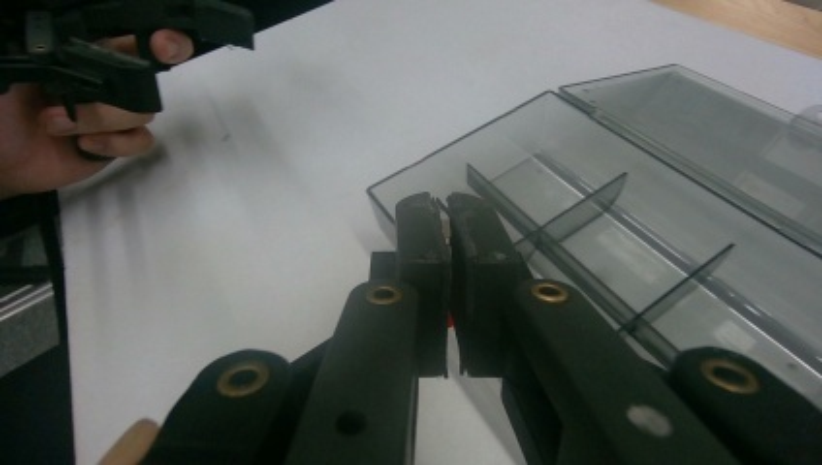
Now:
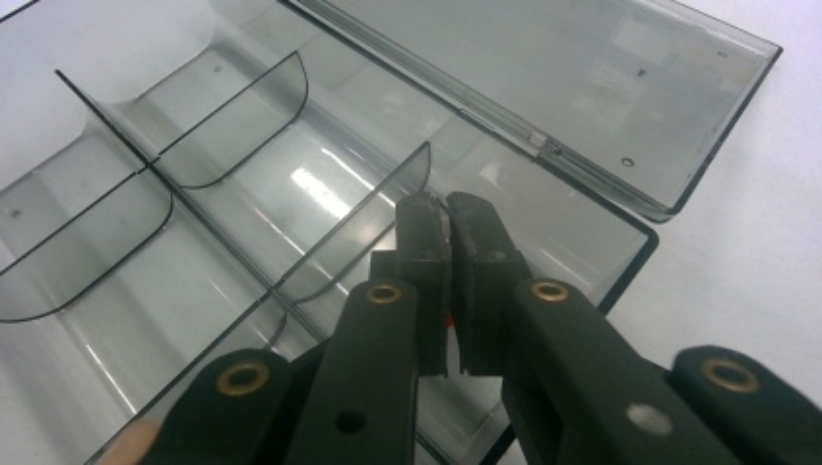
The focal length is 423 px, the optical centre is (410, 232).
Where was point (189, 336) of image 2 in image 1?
hidden
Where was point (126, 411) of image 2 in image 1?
hidden
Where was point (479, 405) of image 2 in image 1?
hidden
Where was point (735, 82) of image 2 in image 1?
out of view
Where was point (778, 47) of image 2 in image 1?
out of view
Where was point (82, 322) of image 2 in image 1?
hidden
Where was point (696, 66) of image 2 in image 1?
out of view
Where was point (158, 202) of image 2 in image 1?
hidden
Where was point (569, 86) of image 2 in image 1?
out of view
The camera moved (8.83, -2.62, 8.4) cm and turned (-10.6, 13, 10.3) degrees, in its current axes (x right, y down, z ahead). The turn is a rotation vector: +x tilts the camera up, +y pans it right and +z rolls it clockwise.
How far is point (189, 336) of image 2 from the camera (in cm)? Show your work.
Same point in image 1: hidden, so can't triangulate
Depth by eye ~ 12.6 cm
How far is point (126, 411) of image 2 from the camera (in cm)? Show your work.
Same point in image 1: hidden, so can't triangulate
Depth by eye ~ 11.8 cm
